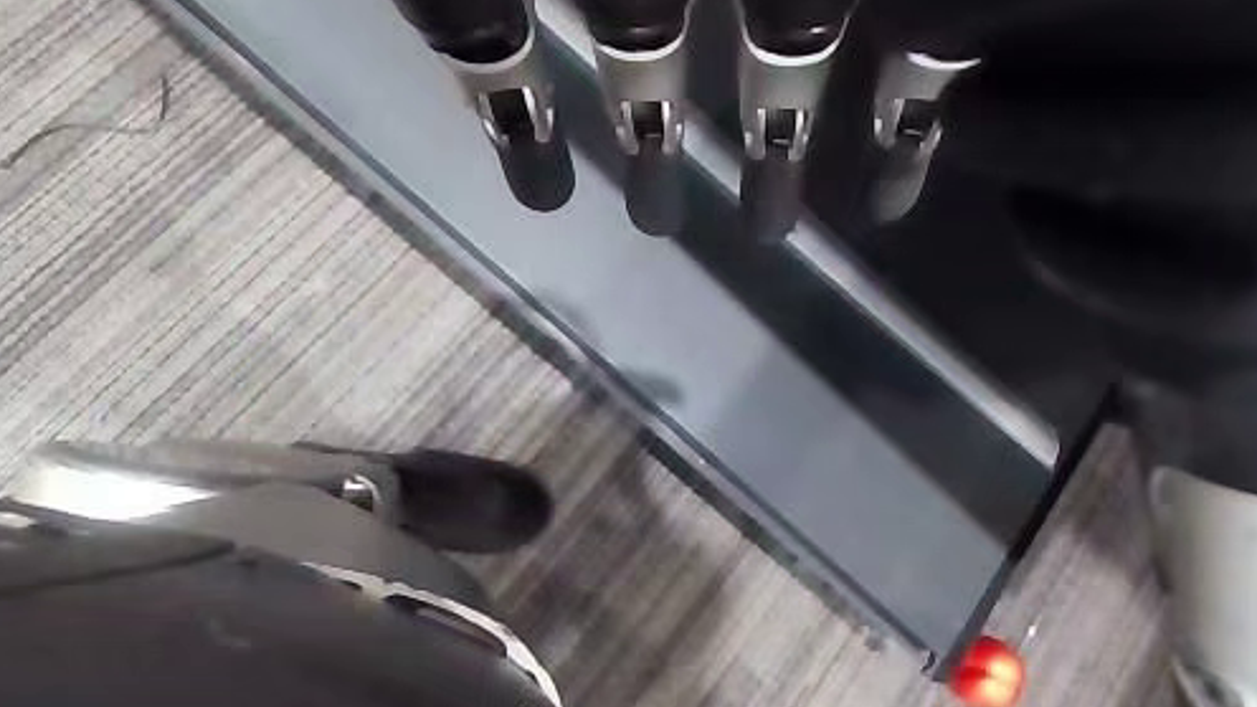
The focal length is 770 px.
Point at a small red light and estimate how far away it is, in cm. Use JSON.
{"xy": [989, 675], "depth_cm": 63.3}
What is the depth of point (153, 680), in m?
0.12
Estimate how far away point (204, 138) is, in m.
0.52
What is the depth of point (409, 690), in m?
0.16
